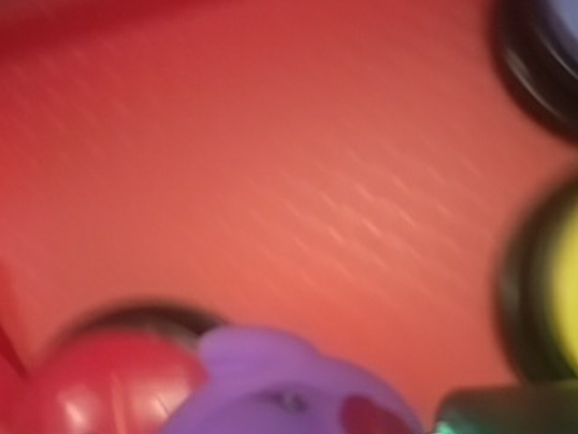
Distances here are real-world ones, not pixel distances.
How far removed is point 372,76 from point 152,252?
0.099 meters

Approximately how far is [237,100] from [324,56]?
0.034 m

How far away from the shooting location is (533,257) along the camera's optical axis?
6.90 inches

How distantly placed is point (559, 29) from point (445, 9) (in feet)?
0.168

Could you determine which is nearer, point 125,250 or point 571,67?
point 571,67

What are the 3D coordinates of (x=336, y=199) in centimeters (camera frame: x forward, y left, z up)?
(20.7, -1.6, 0.6)

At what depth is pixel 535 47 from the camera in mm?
184

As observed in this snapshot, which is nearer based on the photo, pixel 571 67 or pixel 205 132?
pixel 571 67

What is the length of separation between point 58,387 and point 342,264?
0.099 meters

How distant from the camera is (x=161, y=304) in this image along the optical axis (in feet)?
0.661

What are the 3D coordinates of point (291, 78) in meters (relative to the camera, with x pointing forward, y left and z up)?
(0.217, -0.001, 0.049)

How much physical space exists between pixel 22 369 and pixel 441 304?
0.147 m

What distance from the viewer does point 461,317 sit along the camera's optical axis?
7.70 inches

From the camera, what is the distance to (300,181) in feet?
0.687

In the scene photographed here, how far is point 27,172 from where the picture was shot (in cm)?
22.0

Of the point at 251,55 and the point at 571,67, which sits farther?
the point at 251,55

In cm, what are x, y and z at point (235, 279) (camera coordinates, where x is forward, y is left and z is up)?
(20.5, 1.8, -2.1)

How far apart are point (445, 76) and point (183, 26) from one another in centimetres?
9.7

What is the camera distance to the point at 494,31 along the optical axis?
20.5 cm

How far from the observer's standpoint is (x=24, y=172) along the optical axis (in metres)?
0.220

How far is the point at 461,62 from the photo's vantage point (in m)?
0.211
